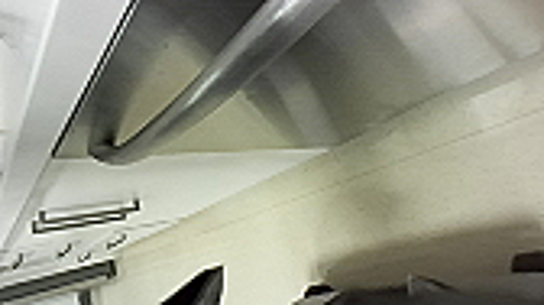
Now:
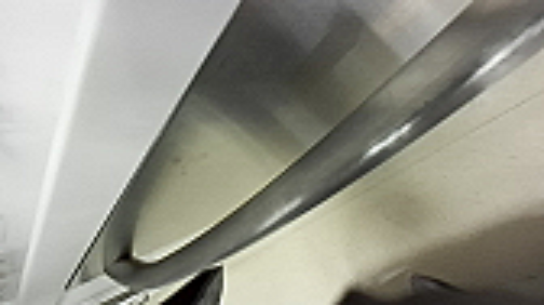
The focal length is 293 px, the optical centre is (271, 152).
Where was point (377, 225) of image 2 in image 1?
[350, 213]
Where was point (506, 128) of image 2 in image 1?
[486, 143]
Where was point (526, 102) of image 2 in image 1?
[509, 122]
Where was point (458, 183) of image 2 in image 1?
[431, 187]
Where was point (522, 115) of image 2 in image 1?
[503, 134]
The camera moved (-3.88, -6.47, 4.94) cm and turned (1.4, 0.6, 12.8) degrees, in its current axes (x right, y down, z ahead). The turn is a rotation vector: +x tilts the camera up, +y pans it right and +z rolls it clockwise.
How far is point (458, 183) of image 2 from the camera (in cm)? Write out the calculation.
Match in image 1: (431, 187)
Lens distortion: small
Without the rotation = (431, 187) rotated by (-1.4, -0.6, -12.8) degrees = (432, 158)
Shift in x = 432 - 458 = -26 px
Pixels from centre = 432 - 271 = 161 px
Depth = (focal length * move right - pixels from centre * move ahead) / shift = (293 * (-3.88) - 161 * 4.94) / (-26) = (-1136.84 - 795.34) / (-26) = -1932.18 / (-26) = 74.3 cm
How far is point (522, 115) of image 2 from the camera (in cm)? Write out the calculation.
Match in image 1: (503, 134)
Lens distortion: small
Without the rotation = (503, 134) rotated by (-1.4, -0.6, -12.8) degrees = (488, 91)
Shift in x = 488 - 522 = -34 px
Pixels from centre = 488 - 271 = 217 px
Depth = (focal length * move right - pixels from centre * move ahead) / shift = (293 * (-3.88) - 217 * 4.94) / (-34) = (-1136.84 - 1071.98) / (-34) = -2208.82 / (-34) = 65.0 cm
